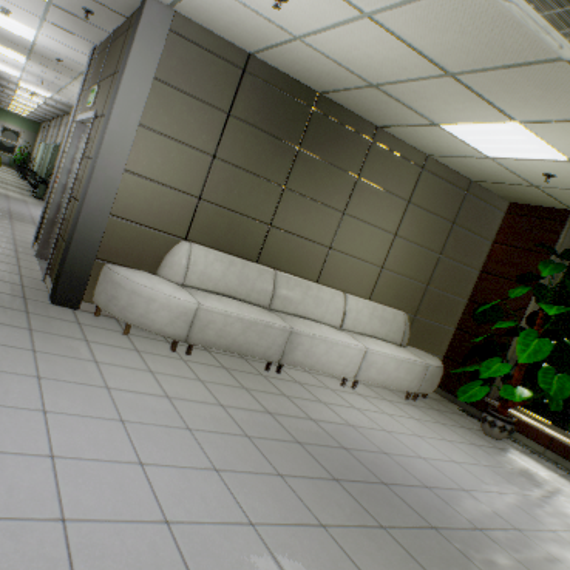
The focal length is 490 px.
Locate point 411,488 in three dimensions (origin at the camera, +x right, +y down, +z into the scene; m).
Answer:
(0.98, 1.61, 3.99)

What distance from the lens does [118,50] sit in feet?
18.7

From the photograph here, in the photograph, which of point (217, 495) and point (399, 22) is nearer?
point (217, 495)

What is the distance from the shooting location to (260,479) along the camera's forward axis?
10.3ft

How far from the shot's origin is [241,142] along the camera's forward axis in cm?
575

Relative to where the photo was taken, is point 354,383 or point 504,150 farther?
point 354,383

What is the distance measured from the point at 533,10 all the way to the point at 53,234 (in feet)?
20.9

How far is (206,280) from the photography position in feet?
18.6

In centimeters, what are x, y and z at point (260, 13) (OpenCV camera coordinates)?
(-24, -240, 443)

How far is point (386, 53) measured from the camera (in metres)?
4.43

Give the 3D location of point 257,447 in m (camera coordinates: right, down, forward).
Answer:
(-0.22, 1.19, 3.60)

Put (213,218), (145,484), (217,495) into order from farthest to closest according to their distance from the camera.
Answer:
(213,218), (217,495), (145,484)

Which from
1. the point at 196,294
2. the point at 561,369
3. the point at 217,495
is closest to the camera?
the point at 217,495

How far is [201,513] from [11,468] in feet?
3.19

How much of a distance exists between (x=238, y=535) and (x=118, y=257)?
365 cm

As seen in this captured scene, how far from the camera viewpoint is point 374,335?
23.8 ft

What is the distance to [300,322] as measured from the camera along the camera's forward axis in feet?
20.0

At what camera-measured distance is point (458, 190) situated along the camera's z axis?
7.70 meters

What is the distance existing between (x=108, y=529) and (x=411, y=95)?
15.6 feet

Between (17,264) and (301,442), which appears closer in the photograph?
(301,442)

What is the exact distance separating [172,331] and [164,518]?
2770 millimetres

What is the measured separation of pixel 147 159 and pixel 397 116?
2948 mm

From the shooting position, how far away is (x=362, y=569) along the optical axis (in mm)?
2632
